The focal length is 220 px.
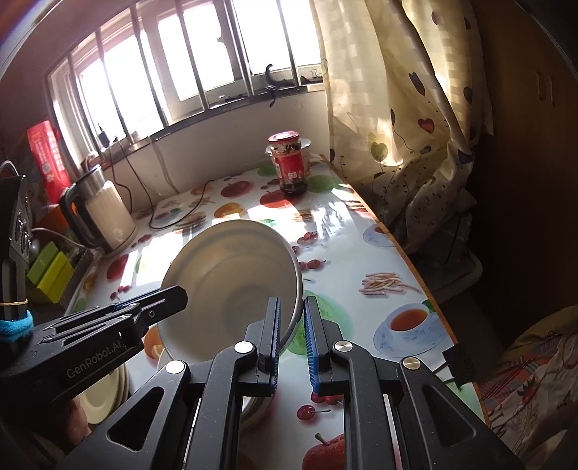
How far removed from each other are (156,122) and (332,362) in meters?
0.75

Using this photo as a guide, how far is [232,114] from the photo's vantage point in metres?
0.55

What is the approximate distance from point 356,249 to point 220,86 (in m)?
0.63

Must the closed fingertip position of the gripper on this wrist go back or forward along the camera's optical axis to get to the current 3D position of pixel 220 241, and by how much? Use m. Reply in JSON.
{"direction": "forward", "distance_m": 0.032}

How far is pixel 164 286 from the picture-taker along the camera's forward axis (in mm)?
148

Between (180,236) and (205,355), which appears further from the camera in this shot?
(180,236)

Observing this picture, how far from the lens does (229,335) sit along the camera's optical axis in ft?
0.50

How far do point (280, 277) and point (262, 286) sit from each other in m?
0.02

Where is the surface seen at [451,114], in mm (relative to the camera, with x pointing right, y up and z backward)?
(337, 270, -305)

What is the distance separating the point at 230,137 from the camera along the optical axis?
59.6 centimetres

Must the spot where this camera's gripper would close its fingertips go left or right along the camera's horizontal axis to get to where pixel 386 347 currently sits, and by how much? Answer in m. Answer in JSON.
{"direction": "right", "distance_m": 0.109}

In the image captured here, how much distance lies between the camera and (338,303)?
0.888ft

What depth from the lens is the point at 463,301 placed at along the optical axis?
752 millimetres

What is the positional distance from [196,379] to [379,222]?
37.3 cm

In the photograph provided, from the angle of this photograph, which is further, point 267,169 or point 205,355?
point 267,169

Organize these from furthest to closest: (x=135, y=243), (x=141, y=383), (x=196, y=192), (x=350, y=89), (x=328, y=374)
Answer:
(x=196, y=192) > (x=135, y=243) > (x=350, y=89) > (x=141, y=383) > (x=328, y=374)

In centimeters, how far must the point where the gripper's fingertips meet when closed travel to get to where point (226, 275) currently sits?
6.2

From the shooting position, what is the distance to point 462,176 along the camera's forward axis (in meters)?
0.40

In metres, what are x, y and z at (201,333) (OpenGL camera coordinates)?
(-0.065, -0.065, -0.147)

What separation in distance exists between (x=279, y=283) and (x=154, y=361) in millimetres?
257

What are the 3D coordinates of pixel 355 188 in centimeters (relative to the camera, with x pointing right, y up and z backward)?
(18.7, 15.9, -58.5)

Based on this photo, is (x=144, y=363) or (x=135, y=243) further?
(x=135, y=243)

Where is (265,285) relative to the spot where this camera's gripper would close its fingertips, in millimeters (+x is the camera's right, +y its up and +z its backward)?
(-17, 9, -25)

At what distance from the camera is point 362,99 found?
0.42m

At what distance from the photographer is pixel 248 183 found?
0.58 meters

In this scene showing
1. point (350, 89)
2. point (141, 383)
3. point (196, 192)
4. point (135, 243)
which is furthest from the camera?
point (196, 192)

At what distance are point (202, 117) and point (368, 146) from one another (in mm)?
472
